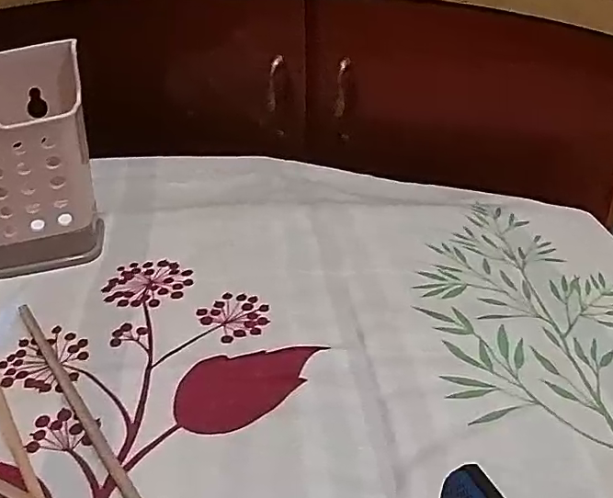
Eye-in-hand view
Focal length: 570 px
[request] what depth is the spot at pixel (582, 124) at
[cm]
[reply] 55.6 cm.
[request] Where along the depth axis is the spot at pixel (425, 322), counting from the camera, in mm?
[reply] 326 mm.
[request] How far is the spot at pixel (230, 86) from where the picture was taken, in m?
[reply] 0.692 m.
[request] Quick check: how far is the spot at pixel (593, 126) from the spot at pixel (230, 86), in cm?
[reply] 43.4 cm.
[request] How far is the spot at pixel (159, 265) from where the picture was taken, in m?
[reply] 0.368 m.
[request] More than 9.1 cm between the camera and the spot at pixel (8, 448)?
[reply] Yes.
